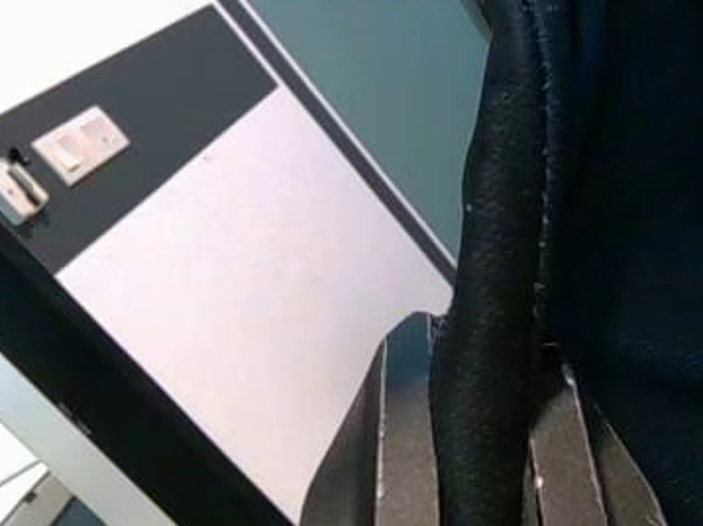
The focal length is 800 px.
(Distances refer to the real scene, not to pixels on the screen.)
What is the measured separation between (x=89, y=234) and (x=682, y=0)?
3.406 ft

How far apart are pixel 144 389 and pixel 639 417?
0.989 m

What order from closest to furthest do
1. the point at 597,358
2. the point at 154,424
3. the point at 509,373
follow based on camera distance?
the point at 509,373 < the point at 597,358 < the point at 154,424

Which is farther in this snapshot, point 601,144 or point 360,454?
point 601,144

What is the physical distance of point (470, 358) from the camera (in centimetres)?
7.3

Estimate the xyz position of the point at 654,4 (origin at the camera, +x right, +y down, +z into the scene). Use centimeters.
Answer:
(3.9, -3.3, 9.9)

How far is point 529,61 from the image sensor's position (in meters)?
0.078

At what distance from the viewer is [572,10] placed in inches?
3.33

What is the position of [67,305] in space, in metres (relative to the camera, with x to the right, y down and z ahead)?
(-0.348, 0.051, 1.004)

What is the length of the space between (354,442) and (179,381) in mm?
1019

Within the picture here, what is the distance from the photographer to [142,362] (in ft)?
3.399

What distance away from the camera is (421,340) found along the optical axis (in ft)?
0.274

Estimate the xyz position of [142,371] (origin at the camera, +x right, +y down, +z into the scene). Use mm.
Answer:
(-265, 137, 1034)

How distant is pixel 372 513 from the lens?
0.226 feet

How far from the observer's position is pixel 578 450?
0.072 metres

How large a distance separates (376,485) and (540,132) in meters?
0.037

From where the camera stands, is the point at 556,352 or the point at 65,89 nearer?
the point at 556,352

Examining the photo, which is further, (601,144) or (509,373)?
(601,144)

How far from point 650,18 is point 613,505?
62 mm

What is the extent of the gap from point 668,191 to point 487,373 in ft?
0.152

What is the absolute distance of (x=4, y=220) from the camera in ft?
3.258

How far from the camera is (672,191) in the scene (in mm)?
102

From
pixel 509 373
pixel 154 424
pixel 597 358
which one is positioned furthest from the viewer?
pixel 154 424
